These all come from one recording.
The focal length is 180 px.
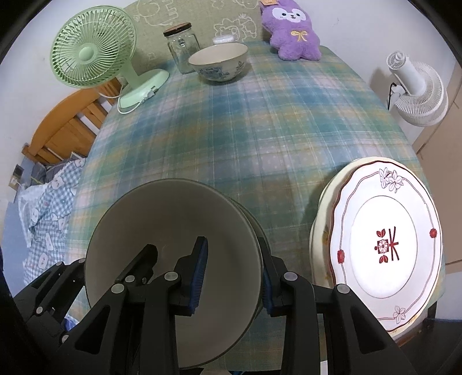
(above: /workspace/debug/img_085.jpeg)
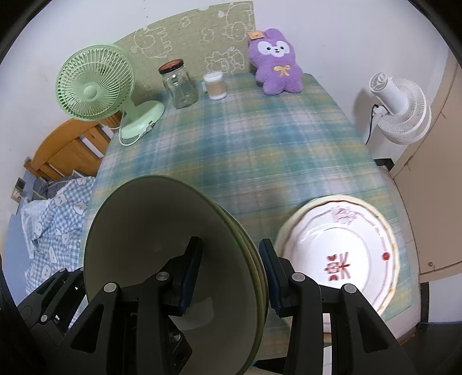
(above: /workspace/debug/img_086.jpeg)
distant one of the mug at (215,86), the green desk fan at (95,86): the mug
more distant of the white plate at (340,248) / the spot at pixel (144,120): the spot at pixel (144,120)
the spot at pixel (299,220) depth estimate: 21.4 centimeters
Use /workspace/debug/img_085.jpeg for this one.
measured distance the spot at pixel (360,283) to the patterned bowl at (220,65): 37.1 centimeters
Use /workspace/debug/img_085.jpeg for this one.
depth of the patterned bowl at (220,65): 25.2 centimeters
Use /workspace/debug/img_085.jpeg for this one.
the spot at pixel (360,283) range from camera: 12.3 centimeters
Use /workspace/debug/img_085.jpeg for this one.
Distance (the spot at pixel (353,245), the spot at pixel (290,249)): 6.9 centimeters
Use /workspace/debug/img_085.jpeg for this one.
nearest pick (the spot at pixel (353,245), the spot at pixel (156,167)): the spot at pixel (353,245)
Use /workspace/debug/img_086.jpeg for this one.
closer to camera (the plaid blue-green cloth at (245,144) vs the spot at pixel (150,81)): the plaid blue-green cloth at (245,144)
